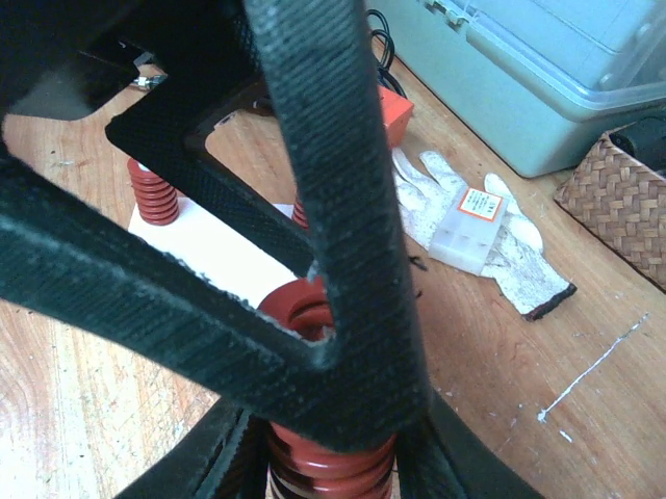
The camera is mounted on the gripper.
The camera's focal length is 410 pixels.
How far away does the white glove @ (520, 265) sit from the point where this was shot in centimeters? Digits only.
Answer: 36.5
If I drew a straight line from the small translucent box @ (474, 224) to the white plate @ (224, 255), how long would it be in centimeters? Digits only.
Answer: 22.0
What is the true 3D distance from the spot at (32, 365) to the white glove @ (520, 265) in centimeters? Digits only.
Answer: 38.1
